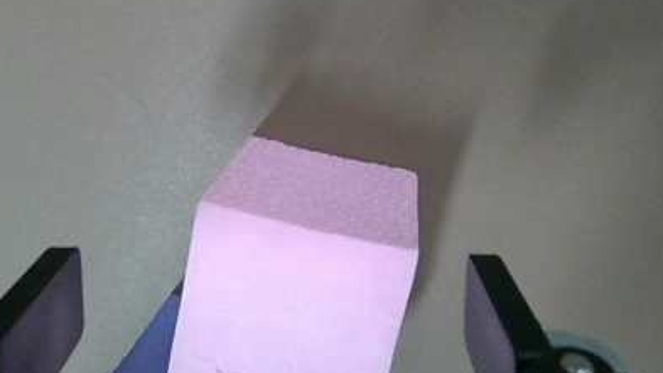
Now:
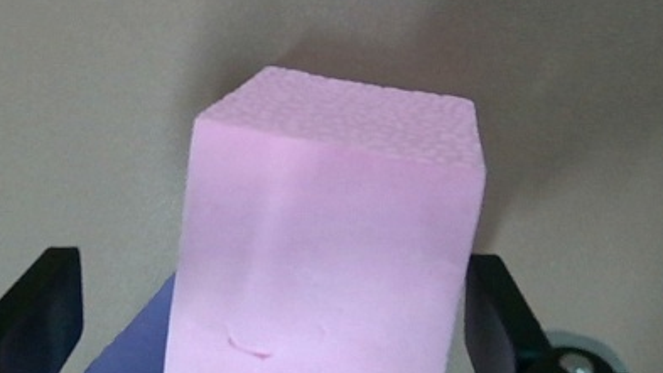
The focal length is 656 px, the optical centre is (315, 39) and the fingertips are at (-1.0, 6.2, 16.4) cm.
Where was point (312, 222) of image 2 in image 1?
[285, 282]
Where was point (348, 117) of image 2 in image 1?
[316, 195]
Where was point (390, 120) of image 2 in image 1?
[349, 198]
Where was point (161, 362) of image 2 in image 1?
out of view
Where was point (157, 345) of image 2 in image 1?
[160, 370]
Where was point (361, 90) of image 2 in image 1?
[327, 162]
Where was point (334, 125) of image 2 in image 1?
[306, 205]
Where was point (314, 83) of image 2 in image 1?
[289, 156]
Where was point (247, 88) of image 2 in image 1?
[236, 164]
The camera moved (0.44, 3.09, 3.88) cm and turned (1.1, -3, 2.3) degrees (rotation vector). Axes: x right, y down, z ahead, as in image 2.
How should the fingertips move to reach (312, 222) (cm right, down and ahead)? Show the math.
Same point in image 1: (285, 282)
Lens distortion: small
Corrected for the turn = (285, 282) rotated by (-1.1, 3, -2.3) degrees = (329, 297)
Parallax in y = 297 - 222 = 75 px
Pixels from centre = 297 - 39 = 258 px
Depth = (focal length * move down - pixels from centre * move ahead) / parallax = (656 * 3.09 - 258 * 3.88) / 75 = (2027.04 - 1001.04) / 75 = 1026 / 75 = 13.7 cm
Right of the camera = (x - centre x) * depth / focal length = (312 - 315) * 13.7 / 656 = -0.1 cm
Down from the camera = (y - centre y) * depth / focal length = (222 - 39) * 13.7 / 656 = 3.8 cm
Offset = (right, down, depth) - fingertips = (-0.1, 3.8, 13.7) - (-1.0, 6.2, 16.4) = (0.9, -2.4, -2.7) cm
Would closing now pinch that exact spot? no
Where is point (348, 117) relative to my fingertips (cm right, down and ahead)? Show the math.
Same point in image 1: (316, 195)
Lens distortion: small
Corrected for the turn = (316, 195) rotated by (-1.1, 3, -2.3) degrees = (357, 208)
Parallax in y = 208 - 117 = 91 px
Pixels from centre = 208 - 39 = 169 px
Depth = (focal length * move down - pixels from centre * move ahead) / parallax = (656 * 3.09 - 169 * 3.88) / 91 = (2027.04 - 655.72) / 91 = 1371.32 / 91 = 15.1 cm
Right of the camera = (x - centre x) * depth / focal length = (348 - 315) * 15.1 / 656 = 0.8 cm
Down from the camera = (y - centre y) * depth / focal length = (117 - 39) * 15.1 / 656 = 1.8 cm
Offset = (right, down, depth) - fingertips = (0.8, 1.8, 15.1) - (-1.0, 6.2, 16.4) = (1.8, -4.4, -1.3) cm
Would closing now pinch that exact spot? no
